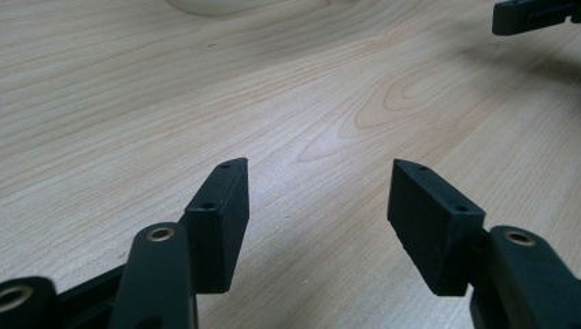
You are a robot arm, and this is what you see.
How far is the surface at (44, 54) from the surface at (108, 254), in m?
0.134 meters
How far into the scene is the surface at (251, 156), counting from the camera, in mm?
151 millimeters
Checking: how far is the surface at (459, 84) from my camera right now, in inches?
8.8 inches
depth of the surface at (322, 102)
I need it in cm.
18.6 centimeters
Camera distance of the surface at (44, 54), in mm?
170 millimeters
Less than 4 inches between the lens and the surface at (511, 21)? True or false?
false
